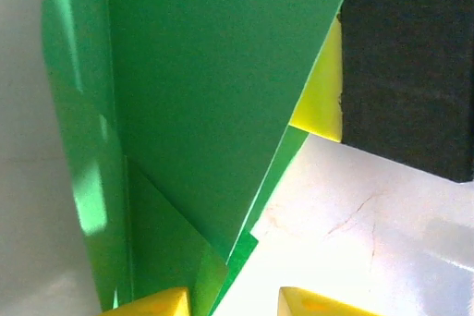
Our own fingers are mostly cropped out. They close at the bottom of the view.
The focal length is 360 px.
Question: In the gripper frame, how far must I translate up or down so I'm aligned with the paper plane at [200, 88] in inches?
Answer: 2.1 inches up

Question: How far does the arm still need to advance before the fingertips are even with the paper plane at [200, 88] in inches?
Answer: around 0.4 inches

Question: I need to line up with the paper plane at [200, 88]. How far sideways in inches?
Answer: 0.3 inches left

